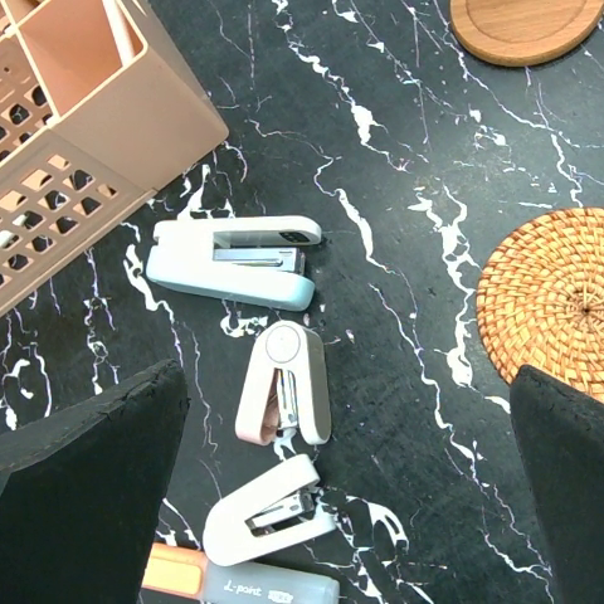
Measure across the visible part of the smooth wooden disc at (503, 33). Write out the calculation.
Physical size: about 7.4 cm
Edge pixels: (456, 33), (589, 33)
Size in the image = 589 - 456 = 133 px
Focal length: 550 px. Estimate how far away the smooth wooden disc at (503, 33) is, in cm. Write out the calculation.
Depth = focal length * physical size / size in the image = 550 * 7.4 / 133 = 30.6 cm
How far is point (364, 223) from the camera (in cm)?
32.0
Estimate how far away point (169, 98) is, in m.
0.31
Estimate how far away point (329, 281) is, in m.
0.32
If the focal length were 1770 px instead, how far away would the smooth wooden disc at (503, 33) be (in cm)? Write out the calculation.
Depth = focal length * physical size / size in the image = 1770 * 7.4 / 133 = 98.5 cm
